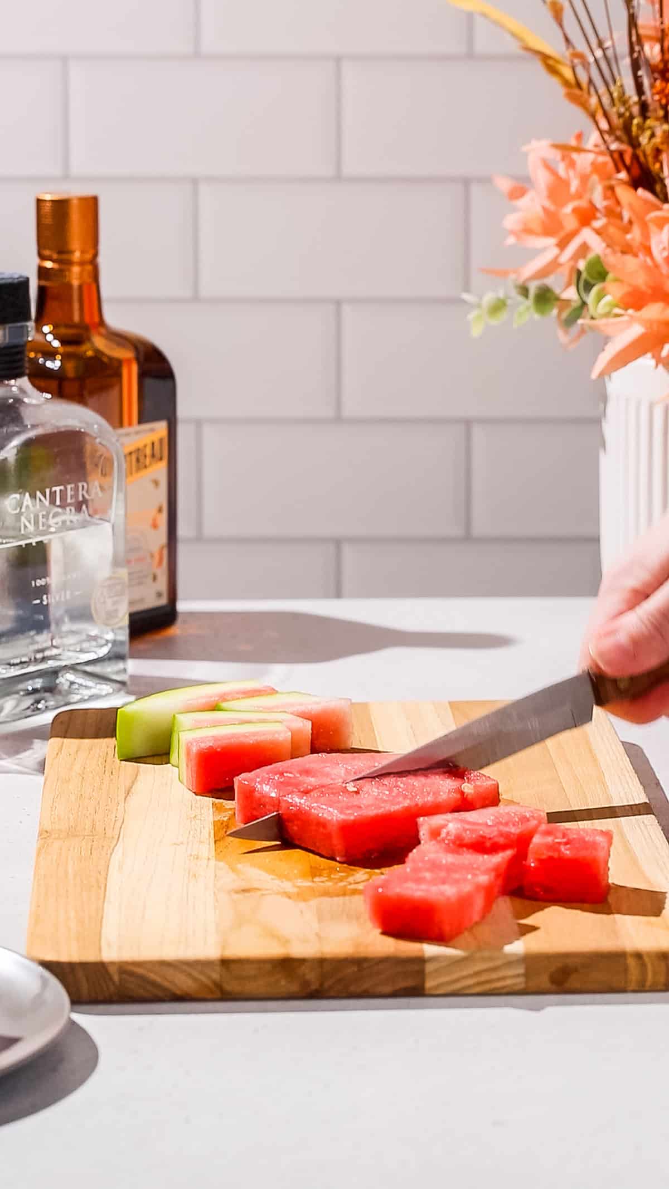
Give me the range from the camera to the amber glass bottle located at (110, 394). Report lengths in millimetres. Roughly 1469 mm.
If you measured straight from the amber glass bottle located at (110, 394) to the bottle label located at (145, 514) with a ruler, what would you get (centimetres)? approx 7.8 cm
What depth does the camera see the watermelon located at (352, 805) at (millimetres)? Estimated at 1170 mm.
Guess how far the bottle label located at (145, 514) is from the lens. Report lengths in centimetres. The bottle label located at (145, 514) sits about 149.6 cm away.
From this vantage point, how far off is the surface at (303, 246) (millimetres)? It's 1844 mm away.
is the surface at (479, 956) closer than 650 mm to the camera No
